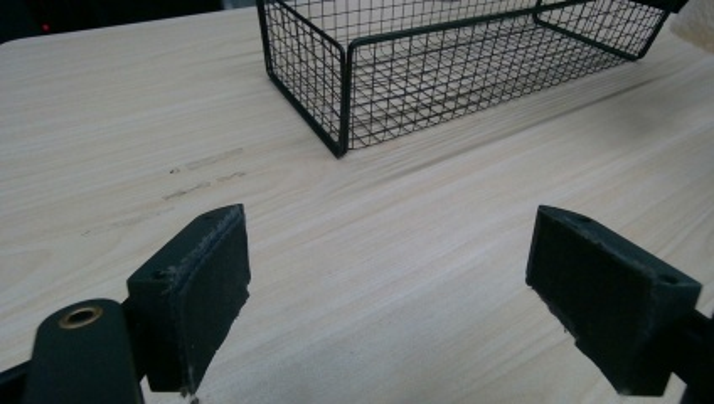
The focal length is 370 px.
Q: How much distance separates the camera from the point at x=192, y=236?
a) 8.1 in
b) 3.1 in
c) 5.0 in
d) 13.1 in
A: b) 3.1 in
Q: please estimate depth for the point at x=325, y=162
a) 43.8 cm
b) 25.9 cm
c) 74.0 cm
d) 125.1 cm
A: b) 25.9 cm
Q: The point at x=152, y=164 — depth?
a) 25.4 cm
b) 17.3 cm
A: a) 25.4 cm
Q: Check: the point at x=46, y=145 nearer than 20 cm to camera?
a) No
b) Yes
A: a) No
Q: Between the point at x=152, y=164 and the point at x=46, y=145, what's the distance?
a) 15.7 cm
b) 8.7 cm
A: b) 8.7 cm
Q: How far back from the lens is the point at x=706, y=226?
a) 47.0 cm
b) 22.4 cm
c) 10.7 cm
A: b) 22.4 cm
